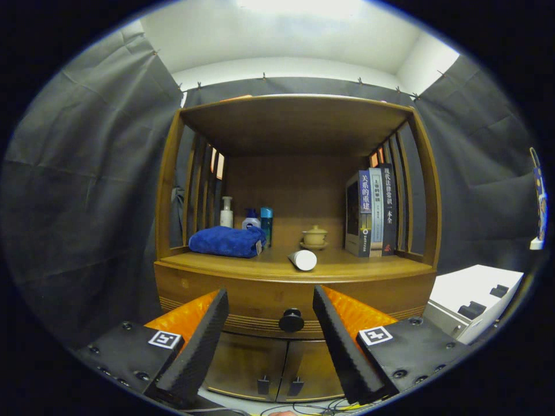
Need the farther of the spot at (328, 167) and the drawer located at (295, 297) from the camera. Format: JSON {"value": "spot at (328, 167)"}
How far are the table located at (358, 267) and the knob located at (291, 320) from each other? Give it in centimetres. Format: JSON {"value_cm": 18.5}
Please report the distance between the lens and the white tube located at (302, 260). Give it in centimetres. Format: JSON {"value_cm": 30.9}
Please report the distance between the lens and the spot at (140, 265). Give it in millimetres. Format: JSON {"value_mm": 750}
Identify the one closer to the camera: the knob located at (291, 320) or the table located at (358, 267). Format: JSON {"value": "knob"}
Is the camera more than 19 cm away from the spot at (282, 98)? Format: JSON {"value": true}
